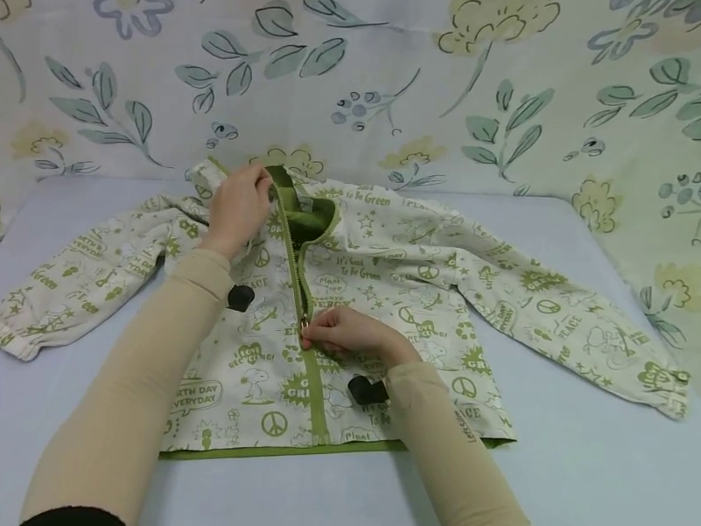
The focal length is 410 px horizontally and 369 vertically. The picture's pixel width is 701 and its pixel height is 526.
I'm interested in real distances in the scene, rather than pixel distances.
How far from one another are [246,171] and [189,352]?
25.0 cm

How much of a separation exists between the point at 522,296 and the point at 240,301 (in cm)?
44.6

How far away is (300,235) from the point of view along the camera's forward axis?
2.034ft

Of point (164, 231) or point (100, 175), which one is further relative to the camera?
point (100, 175)

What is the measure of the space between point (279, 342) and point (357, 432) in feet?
0.50

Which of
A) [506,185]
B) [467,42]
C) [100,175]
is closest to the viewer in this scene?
[467,42]

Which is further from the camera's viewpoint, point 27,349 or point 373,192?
point 373,192

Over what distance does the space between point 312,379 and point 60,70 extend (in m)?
0.57

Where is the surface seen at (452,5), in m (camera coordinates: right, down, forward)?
(0.119, -0.339, 0.501)

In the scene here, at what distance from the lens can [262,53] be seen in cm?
53.3

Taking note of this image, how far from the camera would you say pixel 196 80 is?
0.55 m

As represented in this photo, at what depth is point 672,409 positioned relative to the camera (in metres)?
0.57

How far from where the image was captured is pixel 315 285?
58.9 cm

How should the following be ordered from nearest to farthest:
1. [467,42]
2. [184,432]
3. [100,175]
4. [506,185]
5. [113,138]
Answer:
[184,432] → [467,42] → [113,138] → [100,175] → [506,185]

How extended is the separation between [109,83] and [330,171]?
37.9cm

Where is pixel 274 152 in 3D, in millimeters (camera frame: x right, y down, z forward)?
(-134, -215, 703)

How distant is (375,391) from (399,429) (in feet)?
0.19

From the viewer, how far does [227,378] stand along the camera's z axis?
0.50 m

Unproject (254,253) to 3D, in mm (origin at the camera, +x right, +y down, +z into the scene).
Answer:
(-136, -15, 568)

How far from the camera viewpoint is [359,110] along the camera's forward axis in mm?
628

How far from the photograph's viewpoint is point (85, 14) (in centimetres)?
45.2

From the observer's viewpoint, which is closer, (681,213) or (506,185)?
(681,213)

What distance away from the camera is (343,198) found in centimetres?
63.0
